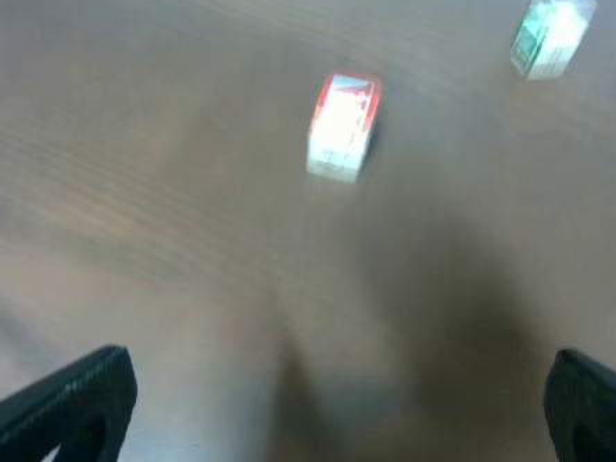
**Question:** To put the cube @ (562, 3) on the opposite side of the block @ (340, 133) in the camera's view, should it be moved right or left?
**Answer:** left

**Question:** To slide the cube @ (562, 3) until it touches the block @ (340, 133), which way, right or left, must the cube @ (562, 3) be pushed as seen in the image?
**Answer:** left

